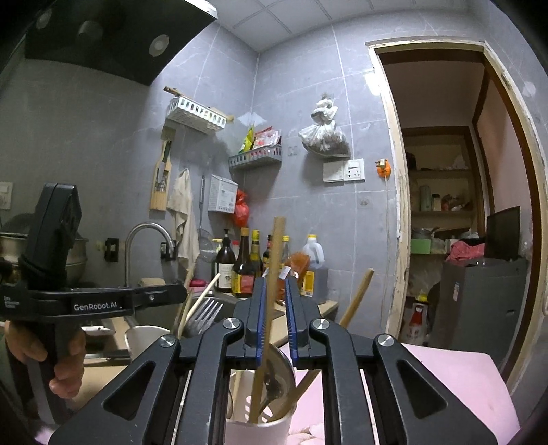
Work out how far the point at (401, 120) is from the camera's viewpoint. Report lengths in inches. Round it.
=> 63 in
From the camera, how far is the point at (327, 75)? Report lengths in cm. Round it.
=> 82 cm
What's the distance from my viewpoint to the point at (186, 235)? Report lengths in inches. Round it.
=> 30 in
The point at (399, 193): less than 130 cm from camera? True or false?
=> true
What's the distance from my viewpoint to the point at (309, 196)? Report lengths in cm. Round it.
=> 86 cm
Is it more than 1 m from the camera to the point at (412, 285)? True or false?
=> true
